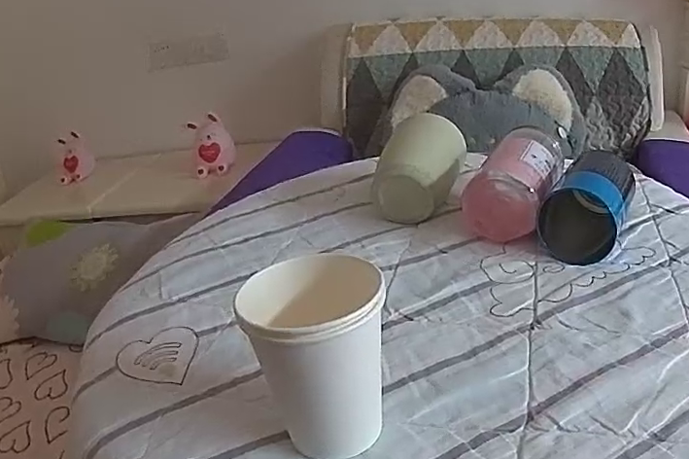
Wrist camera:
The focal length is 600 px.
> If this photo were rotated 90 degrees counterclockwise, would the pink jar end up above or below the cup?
above
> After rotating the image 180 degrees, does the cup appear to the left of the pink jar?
no
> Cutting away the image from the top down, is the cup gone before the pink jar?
no
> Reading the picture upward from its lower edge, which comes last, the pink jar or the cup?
the pink jar
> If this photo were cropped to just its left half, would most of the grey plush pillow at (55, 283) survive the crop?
yes
